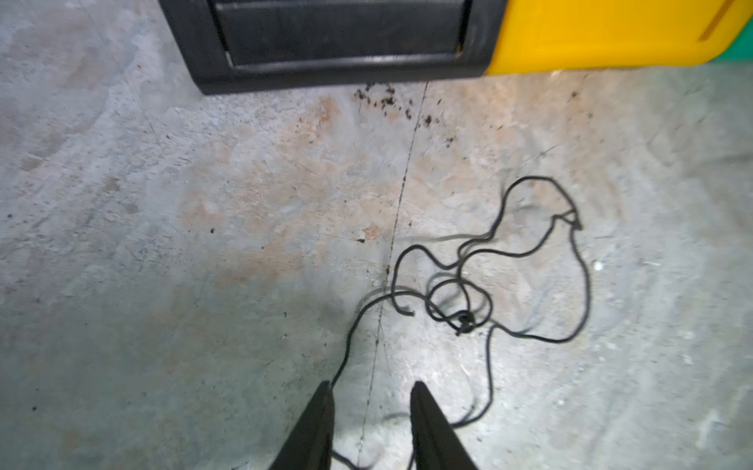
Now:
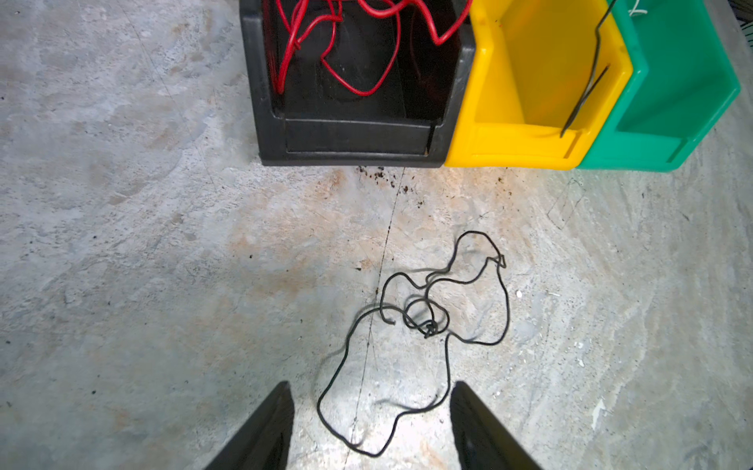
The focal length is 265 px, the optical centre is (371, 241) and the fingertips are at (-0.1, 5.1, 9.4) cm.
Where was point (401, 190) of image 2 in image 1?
[421, 122]
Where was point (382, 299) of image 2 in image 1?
[394, 280]
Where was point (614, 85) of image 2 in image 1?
out of view
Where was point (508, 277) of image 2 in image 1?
[582, 242]
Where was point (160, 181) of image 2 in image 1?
[83, 135]
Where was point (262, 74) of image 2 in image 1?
out of view
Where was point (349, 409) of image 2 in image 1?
[354, 425]
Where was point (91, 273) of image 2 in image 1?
[12, 263]
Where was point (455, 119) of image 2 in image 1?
out of view
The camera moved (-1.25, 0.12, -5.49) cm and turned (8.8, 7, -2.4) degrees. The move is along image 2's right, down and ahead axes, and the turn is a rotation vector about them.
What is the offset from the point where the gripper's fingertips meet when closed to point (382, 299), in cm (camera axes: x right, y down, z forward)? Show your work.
Match in image 1: (394, 280)
Lens distortion: small, but non-square pixels can throw off triangulation
Estimated depth: about 17.6 cm
Right of the camera: about 0.7 cm
Down from the camera: about 3.6 cm
From the fingertips = (right, down, depth) - fingertips = (0.7, 3.6, 17.6) - (-0.1, 5.1, 9.4) = (0.8, -1.5, 8.2) cm
If I closed now, would that point be between the fingertips? no
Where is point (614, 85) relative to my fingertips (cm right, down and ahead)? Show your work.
Match in image 1: out of view, so can't triangulate
Estimated depth: about 18.1 cm
Right of the camera: about 16.7 cm
Down from the camera: about -10.1 cm
From the fingertips = (right, down, depth) - fingertips = (16.7, -10.1, 18.1) - (-0.1, 5.1, 9.4) = (16.8, -15.2, 8.7) cm
If I closed now, would that point be between the fingertips? no
